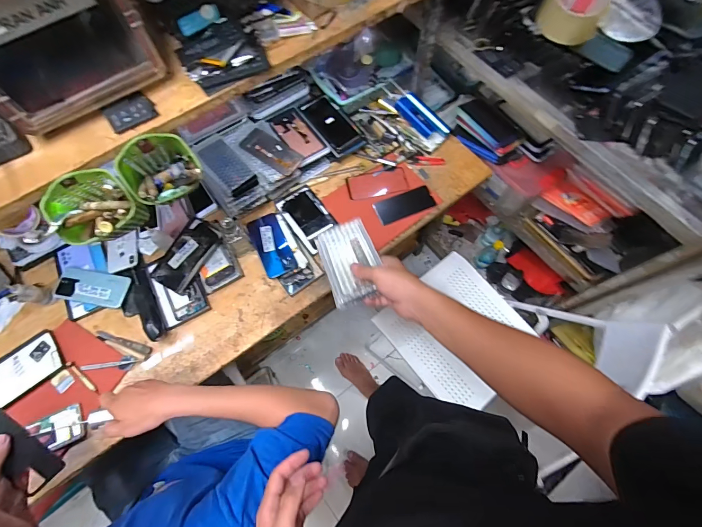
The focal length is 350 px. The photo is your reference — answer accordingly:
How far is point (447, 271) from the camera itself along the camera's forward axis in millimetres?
1111

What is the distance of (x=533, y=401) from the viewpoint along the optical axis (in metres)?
0.395

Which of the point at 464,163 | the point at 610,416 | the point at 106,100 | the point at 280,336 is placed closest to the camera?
the point at 610,416

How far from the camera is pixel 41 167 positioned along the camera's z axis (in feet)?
1.557

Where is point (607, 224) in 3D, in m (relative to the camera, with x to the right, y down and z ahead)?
(0.670, -0.102, 0.900)

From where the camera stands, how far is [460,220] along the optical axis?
143.3 centimetres

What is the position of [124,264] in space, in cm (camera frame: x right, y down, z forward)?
(-53.4, 0.3, 81.3)

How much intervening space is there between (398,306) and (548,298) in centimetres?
90.5

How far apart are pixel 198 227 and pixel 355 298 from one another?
1.574 ft

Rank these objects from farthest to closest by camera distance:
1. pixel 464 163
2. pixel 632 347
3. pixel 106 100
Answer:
pixel 464 163 → pixel 632 347 → pixel 106 100

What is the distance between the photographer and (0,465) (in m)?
0.534

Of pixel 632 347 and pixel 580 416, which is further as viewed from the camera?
pixel 632 347

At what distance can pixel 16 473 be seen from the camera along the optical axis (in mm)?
547

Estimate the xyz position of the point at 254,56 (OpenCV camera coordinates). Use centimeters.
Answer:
(-14.6, -31.0, 51.7)

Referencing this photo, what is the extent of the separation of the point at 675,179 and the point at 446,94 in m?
0.690

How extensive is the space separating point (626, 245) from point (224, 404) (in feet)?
3.428

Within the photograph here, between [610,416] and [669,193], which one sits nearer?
[610,416]

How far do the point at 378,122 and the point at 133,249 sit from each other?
70.7cm

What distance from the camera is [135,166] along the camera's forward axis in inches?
21.42

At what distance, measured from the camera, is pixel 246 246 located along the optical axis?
0.852 m

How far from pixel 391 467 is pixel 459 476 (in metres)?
0.109

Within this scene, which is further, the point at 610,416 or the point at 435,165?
the point at 435,165

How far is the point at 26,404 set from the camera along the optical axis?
70.0 cm
